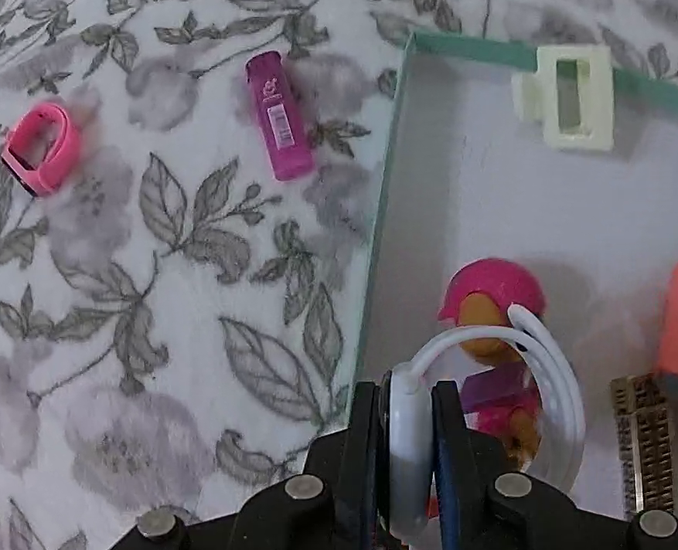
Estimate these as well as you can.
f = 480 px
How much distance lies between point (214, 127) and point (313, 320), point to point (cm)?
About 11.8cm, straight-line.
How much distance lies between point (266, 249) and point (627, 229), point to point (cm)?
About 17.3cm, straight-line.
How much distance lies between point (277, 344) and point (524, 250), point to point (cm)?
About 11.7cm, straight-line.
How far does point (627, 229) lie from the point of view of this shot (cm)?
It's 20.0cm away.
